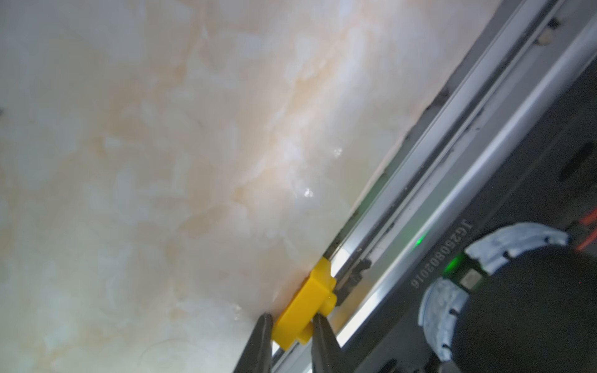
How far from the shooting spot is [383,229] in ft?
0.285

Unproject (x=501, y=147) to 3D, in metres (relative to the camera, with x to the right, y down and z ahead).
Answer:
(0.072, -0.013, 0.076)

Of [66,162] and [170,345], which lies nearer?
[66,162]

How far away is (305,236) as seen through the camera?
8.1cm

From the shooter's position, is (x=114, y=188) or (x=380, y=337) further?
(x=380, y=337)

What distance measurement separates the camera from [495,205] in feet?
0.234

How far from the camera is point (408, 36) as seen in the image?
6.8cm

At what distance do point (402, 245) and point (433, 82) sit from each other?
0.057 m

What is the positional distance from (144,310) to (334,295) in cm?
7.6

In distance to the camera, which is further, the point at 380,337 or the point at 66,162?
the point at 380,337

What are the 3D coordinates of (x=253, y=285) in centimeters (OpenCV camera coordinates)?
(-1.8, 3.8, 8.3)

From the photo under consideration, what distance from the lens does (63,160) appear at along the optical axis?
0.061 meters

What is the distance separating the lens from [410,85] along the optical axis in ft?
0.238

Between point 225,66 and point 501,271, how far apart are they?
0.098m

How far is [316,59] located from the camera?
66 mm

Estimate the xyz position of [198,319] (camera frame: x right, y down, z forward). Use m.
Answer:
(-0.041, 0.051, 0.083)

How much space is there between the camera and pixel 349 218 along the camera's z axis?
8.3cm

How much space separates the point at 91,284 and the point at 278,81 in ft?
0.305

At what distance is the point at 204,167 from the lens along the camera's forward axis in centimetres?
6.8

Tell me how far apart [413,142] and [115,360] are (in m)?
0.144

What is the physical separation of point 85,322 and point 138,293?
2.3cm
